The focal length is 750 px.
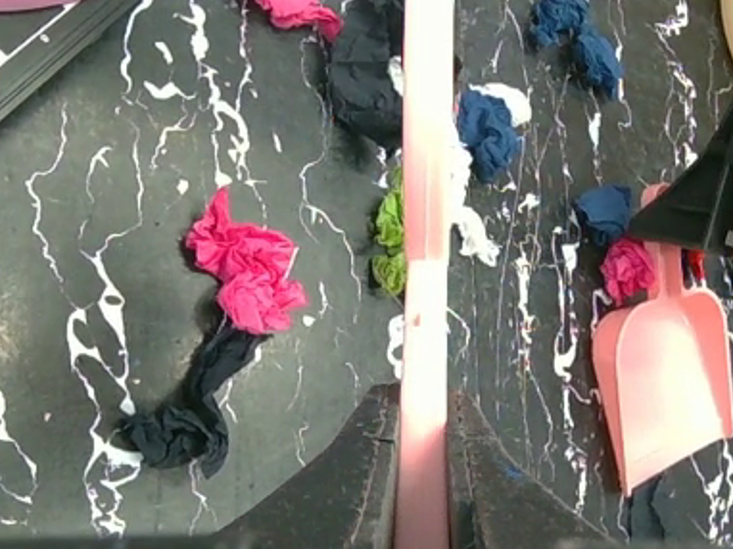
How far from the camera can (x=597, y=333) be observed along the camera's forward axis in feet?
1.665

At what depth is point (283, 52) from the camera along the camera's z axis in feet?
1.382

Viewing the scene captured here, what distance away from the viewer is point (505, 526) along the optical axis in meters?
0.078

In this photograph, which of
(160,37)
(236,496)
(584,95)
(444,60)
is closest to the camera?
(444,60)

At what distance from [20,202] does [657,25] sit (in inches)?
20.75

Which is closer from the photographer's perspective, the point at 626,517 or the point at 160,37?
the point at 160,37

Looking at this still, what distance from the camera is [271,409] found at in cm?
37.4

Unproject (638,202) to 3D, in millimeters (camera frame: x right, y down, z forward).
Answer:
(210, -56, 568)

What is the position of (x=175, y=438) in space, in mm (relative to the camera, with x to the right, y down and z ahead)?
(-81, 71, 327)

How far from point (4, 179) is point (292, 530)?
301 mm

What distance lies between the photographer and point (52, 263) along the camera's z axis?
336 mm

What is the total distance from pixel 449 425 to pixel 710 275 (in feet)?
1.821

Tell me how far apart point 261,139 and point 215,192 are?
4.7cm

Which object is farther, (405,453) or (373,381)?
(373,381)

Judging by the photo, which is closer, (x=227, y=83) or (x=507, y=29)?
(x=227, y=83)

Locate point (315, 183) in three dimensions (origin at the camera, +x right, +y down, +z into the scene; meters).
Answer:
(-0.027, -0.049, 0.416)

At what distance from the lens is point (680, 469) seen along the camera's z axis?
0.535 metres

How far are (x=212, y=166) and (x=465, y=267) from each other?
0.539 ft

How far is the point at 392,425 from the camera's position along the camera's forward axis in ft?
0.408

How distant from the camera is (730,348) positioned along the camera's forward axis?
0.600m

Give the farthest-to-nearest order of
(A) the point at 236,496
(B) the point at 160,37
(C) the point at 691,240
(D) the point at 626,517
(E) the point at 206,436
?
(D) the point at 626,517, (C) the point at 691,240, (B) the point at 160,37, (A) the point at 236,496, (E) the point at 206,436

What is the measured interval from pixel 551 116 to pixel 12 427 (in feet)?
1.291

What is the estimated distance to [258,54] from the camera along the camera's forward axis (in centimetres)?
41.3
